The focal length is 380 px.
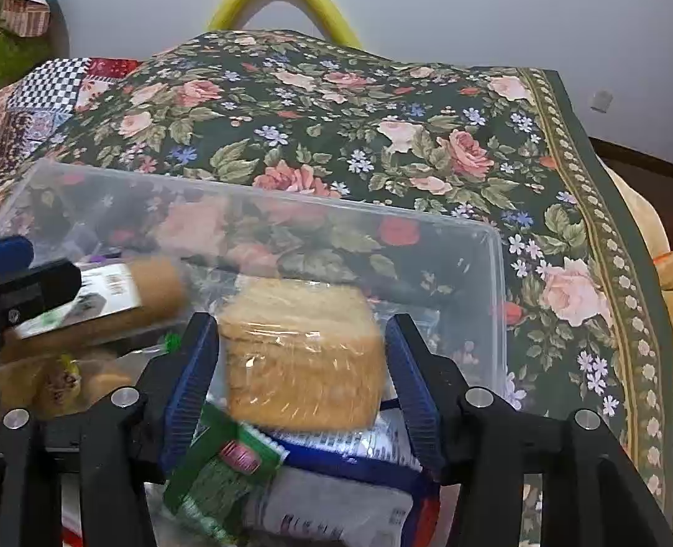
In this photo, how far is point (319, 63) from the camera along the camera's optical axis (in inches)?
18.95

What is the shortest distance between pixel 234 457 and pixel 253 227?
0.352 ft

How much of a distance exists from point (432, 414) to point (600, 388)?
0.589 ft

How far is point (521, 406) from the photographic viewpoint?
186mm

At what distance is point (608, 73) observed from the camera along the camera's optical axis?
1.05 metres

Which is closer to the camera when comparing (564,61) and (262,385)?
(262,385)

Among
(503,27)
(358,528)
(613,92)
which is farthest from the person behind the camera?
(613,92)

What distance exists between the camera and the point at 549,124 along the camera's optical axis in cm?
35.0

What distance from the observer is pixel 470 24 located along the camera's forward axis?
3.324 feet

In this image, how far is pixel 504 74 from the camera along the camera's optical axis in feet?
1.29

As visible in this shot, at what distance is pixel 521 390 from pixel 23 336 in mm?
244

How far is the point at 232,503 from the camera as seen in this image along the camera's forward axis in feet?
0.38

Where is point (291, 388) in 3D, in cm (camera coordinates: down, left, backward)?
(3.9, 1.4, -12.4)

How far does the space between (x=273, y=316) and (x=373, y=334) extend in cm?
3.5

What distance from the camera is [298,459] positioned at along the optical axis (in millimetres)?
128

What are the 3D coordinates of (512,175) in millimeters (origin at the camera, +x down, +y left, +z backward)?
(-82, -157, -307)

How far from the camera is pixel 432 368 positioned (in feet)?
0.30

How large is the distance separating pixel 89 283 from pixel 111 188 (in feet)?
0.19

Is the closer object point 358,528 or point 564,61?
point 358,528

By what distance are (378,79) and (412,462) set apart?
0.47 m

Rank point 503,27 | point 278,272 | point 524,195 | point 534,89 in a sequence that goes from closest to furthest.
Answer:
point 278,272, point 524,195, point 534,89, point 503,27

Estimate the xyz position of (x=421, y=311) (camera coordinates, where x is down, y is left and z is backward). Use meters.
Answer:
(0.022, -0.049, -0.216)

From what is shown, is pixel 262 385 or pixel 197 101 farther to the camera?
pixel 197 101
